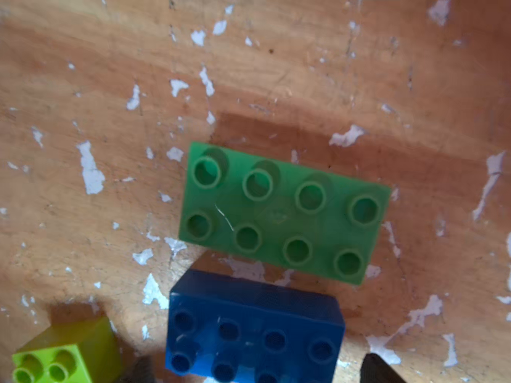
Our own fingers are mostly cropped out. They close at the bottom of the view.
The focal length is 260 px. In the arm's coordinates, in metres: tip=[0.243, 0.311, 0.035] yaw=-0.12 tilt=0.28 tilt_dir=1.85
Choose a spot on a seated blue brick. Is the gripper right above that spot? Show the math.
Seated blue brick: at (249, 332)
Going straight down, the gripper lands at: (260, 370)
Offset right in the image ≈ -0.004 m
Offset up in the image ≈ 0.016 m
Image right, in the arm's axes = (cos(yaw), sin(yaw)) = (cos(-0.12), sin(-0.12)) = (0.993, -0.120)
Image up, in the arm's axes = (-sin(yaw), cos(yaw)) = (0.120, 0.993)
Move = offset right · image right + offset up · image up = -0.004 · (0.993, -0.120) + 0.016 · (0.120, 0.993) = (-0.002, 0.016) m
New position = tip + move = (0.243, 0.311) + (-0.002, 0.016) = (0.241, 0.327) m
Distance to move = √((-0.002)² + 0.016²) = 0.016 m
Lined up (within 0.02 m)? 0.016 < 0.02, so yes
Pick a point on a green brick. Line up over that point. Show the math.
Green brick: at (280, 213)
Going straight down, the gripper lands at: (260, 370)
Offset right in the image ≈ 0.005 m
Offset up in the image ≈ 0.056 m
Image right, in the arm's axes = (cos(yaw), sin(yaw)) = (cos(-0.12), sin(-0.12)) = (0.993, -0.120)
Image up, in the arm's axes = (-sin(yaw), cos(yaw)) = (0.120, 0.993)
Move = offset right · image right + offset up · image up = 0.005 · (0.993, -0.120) + 0.056 · (0.120, 0.993) = (0.012, 0.055) m
New position = tip + move = (0.243, 0.311) + (0.012, 0.055) = (0.255, 0.366) m
Distance to move = √(0.012² + 0.055²) = 0.056 m
Lined up before the move (within 0.02 m)? 0.056 ≥ 0.02, so no
